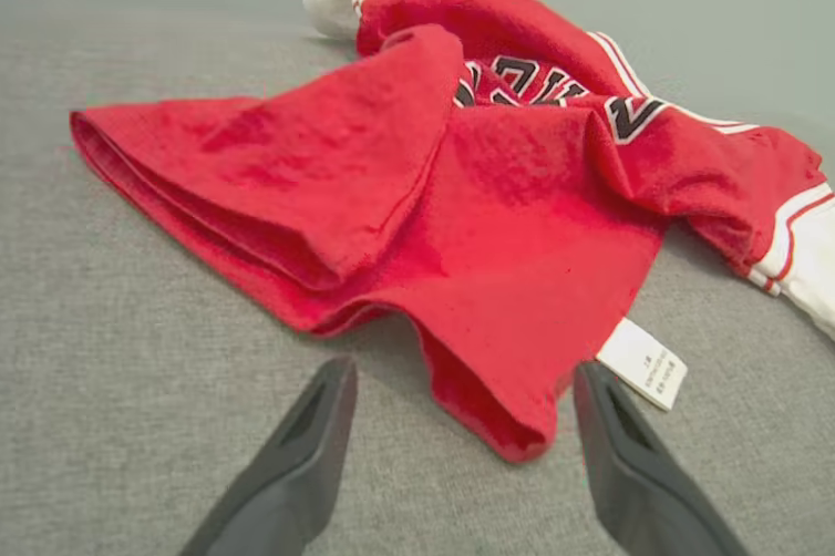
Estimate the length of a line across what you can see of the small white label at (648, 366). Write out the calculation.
Physical span ≈ 3.1 cm
Opposite edges: (610, 337), (678, 389)
Apparent span = √((678 − 610)² + (389 − 337)²) = 86 px
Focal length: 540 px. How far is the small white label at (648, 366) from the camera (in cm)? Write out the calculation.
Depth = focal length × physical span ÷ apparent span = 540 × 3.1 ÷ 86 = 19.5 cm
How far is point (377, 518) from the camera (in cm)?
14.1
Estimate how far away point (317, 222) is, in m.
0.172
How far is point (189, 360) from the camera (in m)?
0.153
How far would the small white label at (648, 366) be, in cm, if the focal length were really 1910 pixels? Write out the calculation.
Depth = focal length × physical span ÷ apparent span = 1910 × 3.1 ÷ 86 = 68.8 cm
